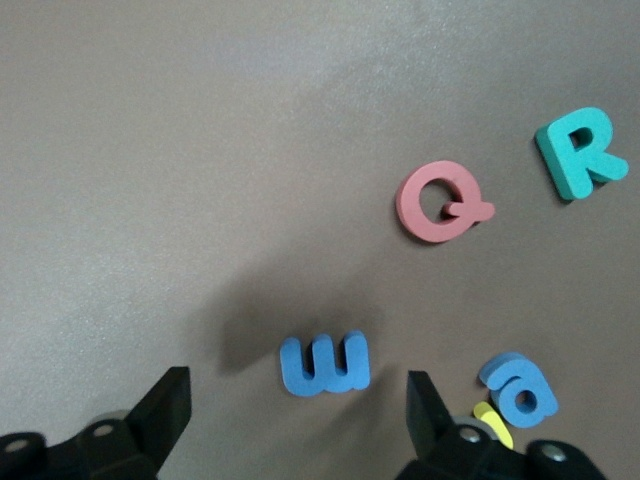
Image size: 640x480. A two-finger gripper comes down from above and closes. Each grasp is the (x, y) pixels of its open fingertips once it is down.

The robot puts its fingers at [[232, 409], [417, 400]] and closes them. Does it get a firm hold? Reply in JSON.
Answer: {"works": false, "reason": "misses"}

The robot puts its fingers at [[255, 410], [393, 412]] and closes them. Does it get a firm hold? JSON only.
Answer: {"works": false, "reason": "misses"}

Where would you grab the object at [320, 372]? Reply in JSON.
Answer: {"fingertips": [[249, 369], [398, 367]]}

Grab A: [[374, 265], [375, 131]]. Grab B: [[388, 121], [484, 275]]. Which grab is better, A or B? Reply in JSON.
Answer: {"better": "B", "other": "misses"}

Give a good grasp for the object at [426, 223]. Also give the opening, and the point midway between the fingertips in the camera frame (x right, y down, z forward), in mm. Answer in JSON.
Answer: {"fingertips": [[432, 266], [441, 134]], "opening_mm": 55, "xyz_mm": [48, -18, 162]}

